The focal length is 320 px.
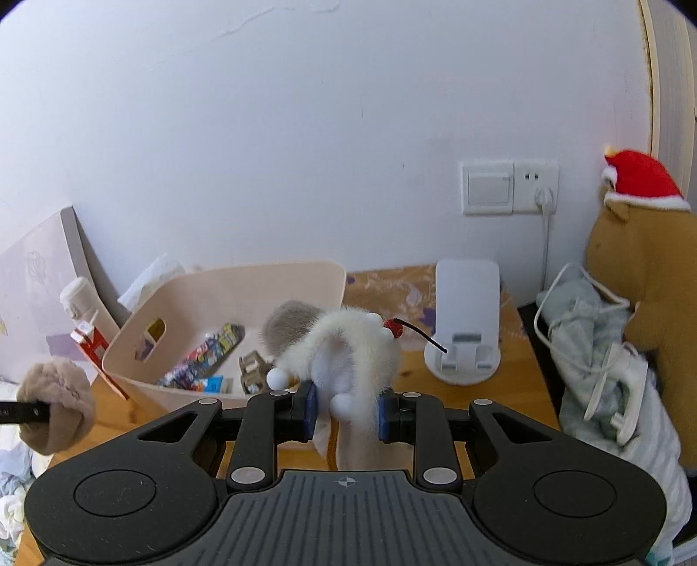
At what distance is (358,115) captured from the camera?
0.399 metres

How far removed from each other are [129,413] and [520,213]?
2.227 ft

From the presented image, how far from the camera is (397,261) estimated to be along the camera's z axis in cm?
54.1

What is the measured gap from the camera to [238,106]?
388 mm

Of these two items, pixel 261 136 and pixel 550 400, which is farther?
pixel 261 136

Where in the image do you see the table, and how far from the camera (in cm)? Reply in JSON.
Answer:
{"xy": [414, 379], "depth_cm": 36.5}

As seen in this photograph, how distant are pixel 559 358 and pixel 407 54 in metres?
0.430

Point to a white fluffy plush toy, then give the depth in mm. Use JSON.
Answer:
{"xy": [349, 348], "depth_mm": 117}

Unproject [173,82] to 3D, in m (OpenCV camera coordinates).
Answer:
(-0.274, -0.337, 0.349)

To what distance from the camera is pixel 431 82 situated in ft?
1.183

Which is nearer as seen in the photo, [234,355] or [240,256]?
[234,355]

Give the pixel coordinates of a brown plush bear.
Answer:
(645, 270)

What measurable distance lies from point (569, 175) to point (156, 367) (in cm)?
69.6

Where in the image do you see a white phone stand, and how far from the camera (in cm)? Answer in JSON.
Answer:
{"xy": [466, 322], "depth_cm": 30.7}

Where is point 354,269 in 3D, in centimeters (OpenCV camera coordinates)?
(0.2, -5.8, 55.3)

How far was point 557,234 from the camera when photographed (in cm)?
46.7

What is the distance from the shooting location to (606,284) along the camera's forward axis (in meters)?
0.376

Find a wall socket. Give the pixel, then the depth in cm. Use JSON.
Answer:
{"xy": [535, 187], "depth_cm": 42.0}

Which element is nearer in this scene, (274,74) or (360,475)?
(360,475)

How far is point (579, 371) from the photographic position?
286 mm

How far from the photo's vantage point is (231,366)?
1.389 feet

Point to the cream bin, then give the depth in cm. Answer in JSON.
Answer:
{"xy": [144, 348], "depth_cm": 38.1}

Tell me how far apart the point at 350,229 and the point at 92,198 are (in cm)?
51.4
